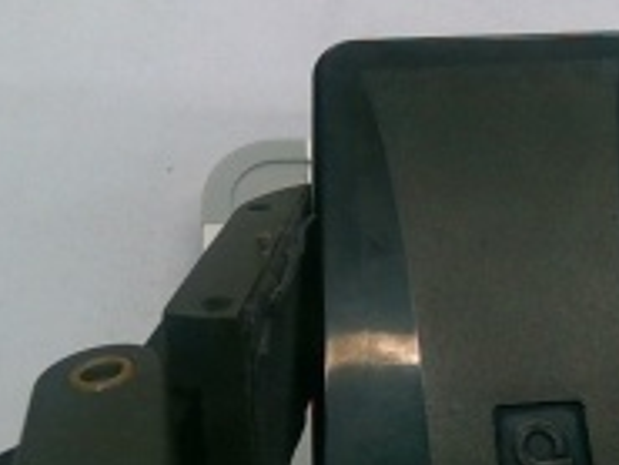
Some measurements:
- the black whiteboard eraser located at (490, 195) depth estimate: 80 mm
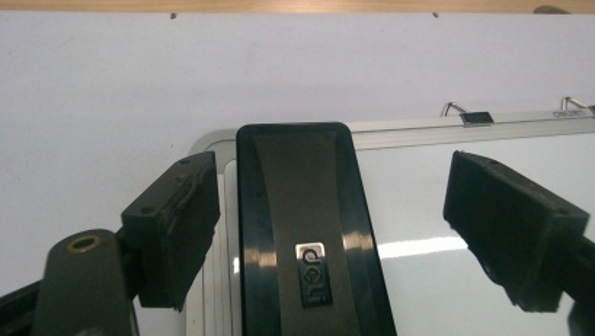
- the binder clips located at (476, 118) depth estimate: 181 mm
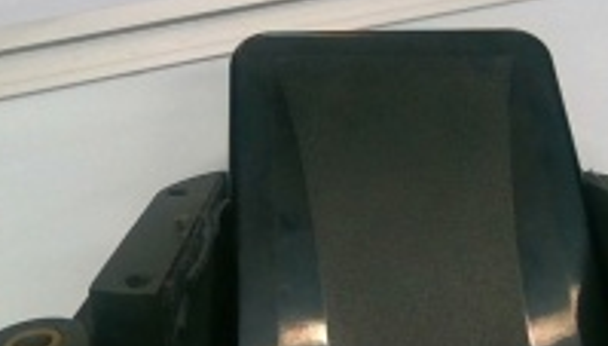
- the black whiteboard eraser located at (401, 307) depth estimate: 74 mm
